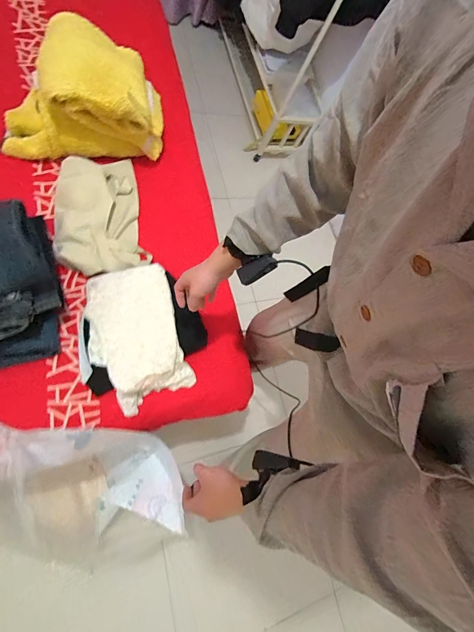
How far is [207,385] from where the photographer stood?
35.88 inches

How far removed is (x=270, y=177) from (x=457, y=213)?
6.424 feet

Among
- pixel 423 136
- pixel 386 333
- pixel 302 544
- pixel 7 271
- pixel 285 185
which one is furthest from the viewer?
pixel 7 271

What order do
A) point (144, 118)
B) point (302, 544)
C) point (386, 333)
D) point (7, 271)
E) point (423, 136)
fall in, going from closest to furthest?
point (423, 136), point (386, 333), point (302, 544), point (7, 271), point (144, 118)

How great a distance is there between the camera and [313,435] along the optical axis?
661 millimetres

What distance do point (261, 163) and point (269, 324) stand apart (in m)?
1.458

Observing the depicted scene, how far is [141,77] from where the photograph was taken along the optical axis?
91.3 cm

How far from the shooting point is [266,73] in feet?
5.930

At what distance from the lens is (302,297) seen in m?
0.743

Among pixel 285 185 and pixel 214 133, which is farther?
pixel 214 133

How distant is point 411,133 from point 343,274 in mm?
170

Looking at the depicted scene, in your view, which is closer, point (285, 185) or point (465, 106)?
point (465, 106)

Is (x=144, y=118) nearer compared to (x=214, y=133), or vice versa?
(x=144, y=118)

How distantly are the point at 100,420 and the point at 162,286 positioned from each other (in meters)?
0.366

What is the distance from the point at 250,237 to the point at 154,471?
73.4cm

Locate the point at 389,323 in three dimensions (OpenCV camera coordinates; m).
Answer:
(0.126, 0.004, 0.268)

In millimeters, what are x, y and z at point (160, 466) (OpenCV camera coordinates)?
(-218, 418, 936)

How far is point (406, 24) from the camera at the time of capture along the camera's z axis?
222 mm

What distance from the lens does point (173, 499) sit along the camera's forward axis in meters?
0.802

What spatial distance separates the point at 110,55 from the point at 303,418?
42.77 inches

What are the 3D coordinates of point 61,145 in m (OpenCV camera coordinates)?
(-0.518, -0.506, 0.898)

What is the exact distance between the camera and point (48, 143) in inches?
34.56

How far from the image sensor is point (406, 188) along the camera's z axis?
25.0cm
